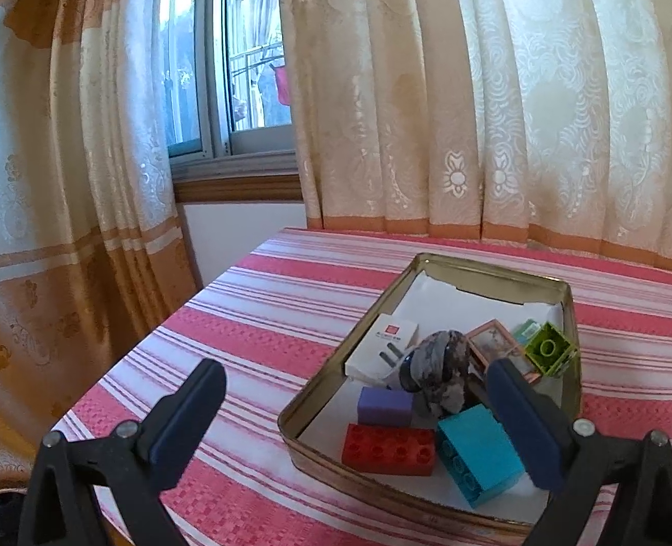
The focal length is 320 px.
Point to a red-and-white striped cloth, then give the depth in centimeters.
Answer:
[241,332], 35.5 centimeters

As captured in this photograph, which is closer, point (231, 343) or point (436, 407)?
point (436, 407)

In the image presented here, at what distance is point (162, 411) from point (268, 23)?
897 mm

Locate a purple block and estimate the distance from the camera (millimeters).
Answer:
[384,406], 198 millimeters

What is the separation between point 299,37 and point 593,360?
0.647 m

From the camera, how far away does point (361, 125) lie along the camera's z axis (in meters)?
0.486

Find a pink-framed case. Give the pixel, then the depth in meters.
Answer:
[497,347], 0.230 meters

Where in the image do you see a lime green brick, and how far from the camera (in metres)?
[551, 347], 0.200 metres

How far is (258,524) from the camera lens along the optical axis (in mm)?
158

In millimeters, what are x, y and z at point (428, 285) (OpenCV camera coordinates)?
(116, 16, 381)

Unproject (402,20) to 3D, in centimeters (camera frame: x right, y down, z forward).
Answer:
(10.1, -41.0, 37.6)

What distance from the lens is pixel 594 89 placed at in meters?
0.292

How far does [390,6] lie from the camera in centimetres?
36.3

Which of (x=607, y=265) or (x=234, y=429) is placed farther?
(x=607, y=265)

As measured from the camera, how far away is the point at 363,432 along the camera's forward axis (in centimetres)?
19.5

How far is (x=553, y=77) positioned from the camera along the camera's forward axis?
33.8cm

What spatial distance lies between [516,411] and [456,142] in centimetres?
46.7

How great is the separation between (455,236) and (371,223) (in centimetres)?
16.0

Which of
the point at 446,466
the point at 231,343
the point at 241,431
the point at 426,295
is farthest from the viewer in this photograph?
the point at 426,295

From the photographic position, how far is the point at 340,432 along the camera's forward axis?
219 millimetres

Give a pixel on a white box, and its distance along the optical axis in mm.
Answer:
[384, 347], 267 mm

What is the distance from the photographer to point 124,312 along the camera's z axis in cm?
90.6

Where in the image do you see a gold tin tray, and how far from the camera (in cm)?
[313, 393], 22.4 cm
